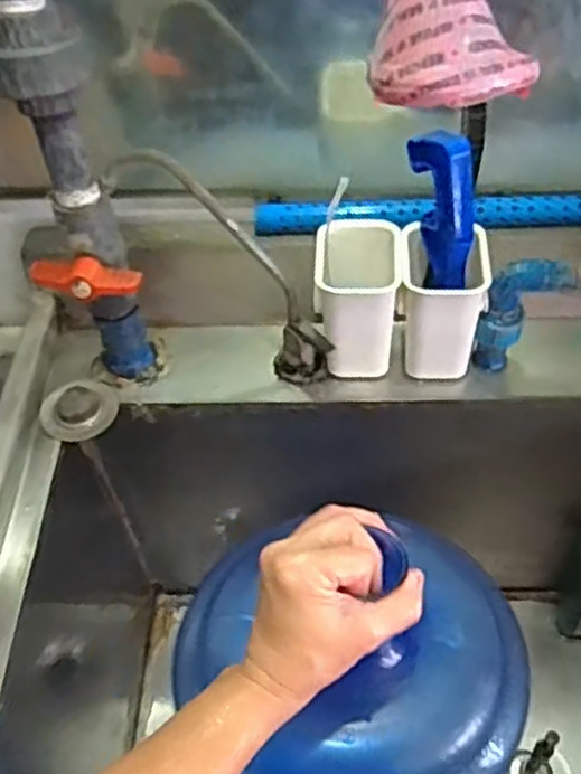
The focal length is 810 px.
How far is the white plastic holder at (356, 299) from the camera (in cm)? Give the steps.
Endpoints: (358, 219), (354, 380)
Physical size ≈ 14.2 cm
Size in pixels = √((358 - 354)² + (380 - 219)²) = 161 px
Depth = focal length × physical size / size in pixels = 810 × 14.2 / 161 = 71.4 cm
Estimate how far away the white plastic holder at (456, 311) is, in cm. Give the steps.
Endpoints: (417, 223), (417, 381)
Physical size ≈ 13.8 cm
Size in pixels = 381 - 223 = 158 px
Depth = focal length × physical size / size in pixels = 810 × 13.8 / 158 = 70.7 cm
